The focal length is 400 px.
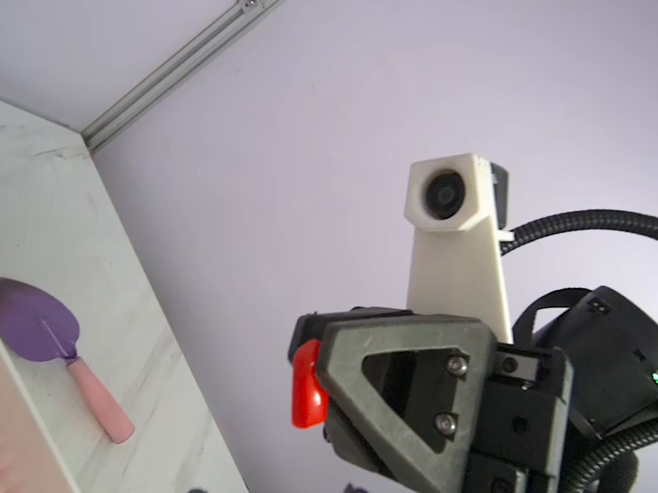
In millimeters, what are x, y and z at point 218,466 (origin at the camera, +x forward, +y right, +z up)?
(576, -168, -313)

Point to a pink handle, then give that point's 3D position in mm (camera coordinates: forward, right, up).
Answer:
(101, 401), at (402, -247, -157)

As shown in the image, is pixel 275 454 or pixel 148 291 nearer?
pixel 148 291

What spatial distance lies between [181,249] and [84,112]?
0.895 feet

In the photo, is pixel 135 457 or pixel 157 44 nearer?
pixel 135 457

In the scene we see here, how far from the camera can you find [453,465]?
15.0 cm

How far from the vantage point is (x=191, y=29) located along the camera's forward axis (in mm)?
673

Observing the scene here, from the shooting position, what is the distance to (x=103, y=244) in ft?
1.92

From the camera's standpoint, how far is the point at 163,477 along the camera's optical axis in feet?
1.51

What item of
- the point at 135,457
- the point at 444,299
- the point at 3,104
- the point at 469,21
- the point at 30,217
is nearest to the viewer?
the point at 444,299

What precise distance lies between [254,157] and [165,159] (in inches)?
6.65

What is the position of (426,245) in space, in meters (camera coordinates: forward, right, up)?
(0.211, 0.047, -0.001)

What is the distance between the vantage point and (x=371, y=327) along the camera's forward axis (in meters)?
0.14

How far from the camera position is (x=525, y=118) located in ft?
2.09

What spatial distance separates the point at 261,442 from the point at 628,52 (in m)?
0.77

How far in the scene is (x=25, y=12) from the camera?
19.13 inches

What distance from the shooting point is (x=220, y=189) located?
70.5 cm

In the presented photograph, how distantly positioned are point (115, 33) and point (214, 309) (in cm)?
42.8
